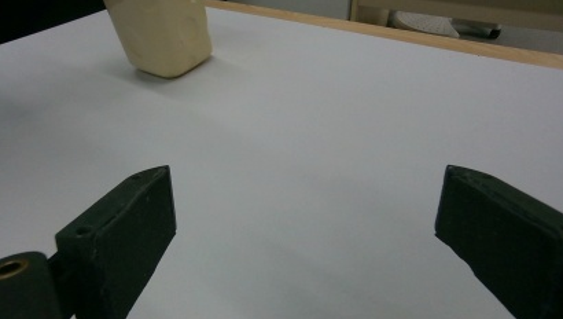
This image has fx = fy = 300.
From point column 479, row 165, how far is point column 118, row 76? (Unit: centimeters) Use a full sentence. In the real scene, point column 479, row 165 and point column 118, row 76 are separated by 38.0 cm, point to point.
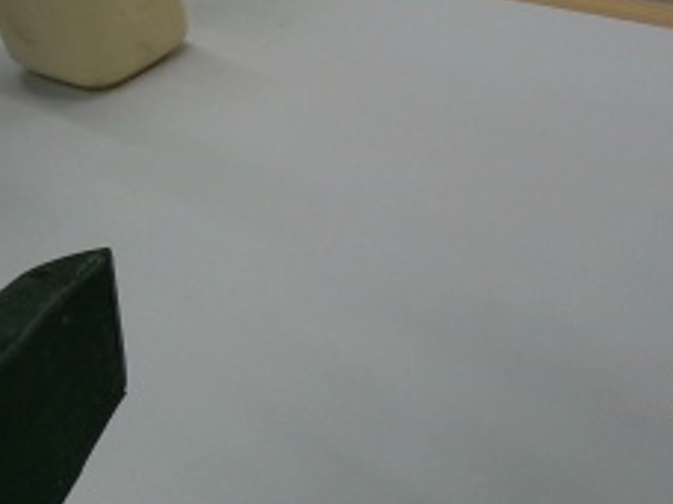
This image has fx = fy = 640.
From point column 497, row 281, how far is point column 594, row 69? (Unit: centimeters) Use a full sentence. In the real scene, point column 497, row 281 and point column 594, row 69 are separated by 17.6 cm, point to point.
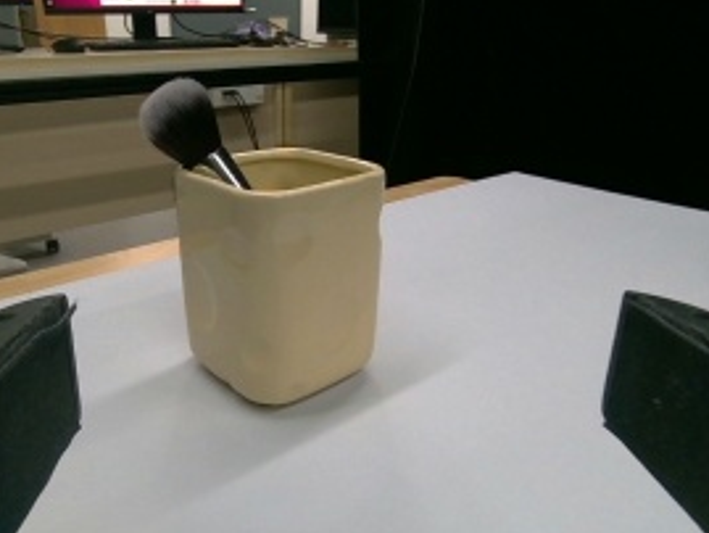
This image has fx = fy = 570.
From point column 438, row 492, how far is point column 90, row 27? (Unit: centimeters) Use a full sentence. In the real scene, point column 438, row 492 and point column 90, row 27 are separated by 194.0 cm, point to point.
